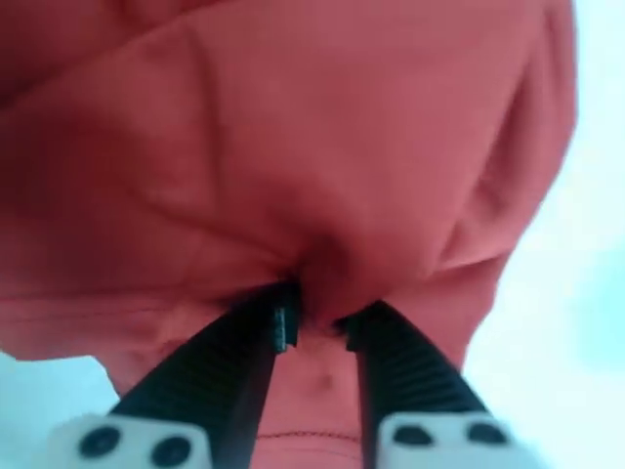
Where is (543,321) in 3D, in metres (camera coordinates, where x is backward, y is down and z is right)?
(-0.118, 0.023, 0.059)

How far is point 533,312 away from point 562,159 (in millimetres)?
41

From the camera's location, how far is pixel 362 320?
11.5cm

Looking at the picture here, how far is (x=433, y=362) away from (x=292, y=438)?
72mm

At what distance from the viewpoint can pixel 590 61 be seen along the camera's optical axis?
0.285 ft

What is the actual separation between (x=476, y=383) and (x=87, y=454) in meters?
0.103

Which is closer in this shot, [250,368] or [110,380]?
[250,368]

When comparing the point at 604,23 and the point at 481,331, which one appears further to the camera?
the point at 481,331

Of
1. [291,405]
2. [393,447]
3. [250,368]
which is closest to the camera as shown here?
[393,447]

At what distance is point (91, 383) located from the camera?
0.453 ft

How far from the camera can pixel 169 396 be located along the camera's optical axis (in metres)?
0.086

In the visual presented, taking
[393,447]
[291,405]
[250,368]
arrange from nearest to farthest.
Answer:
[393,447], [250,368], [291,405]

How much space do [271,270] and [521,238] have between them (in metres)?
0.068

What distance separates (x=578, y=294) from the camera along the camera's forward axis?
0.370 feet

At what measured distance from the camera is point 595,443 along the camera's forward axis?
0.140m

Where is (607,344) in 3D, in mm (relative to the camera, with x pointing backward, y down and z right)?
(-120, 30, 78)

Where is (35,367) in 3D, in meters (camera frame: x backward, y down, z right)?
(-0.138, 0.042, -0.090)

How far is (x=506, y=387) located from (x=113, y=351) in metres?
0.116

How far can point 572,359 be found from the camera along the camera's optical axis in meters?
0.123

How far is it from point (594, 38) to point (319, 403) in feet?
0.397

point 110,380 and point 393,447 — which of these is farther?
point 110,380

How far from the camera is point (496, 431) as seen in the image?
0.077 metres

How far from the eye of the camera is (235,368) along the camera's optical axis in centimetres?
9.5
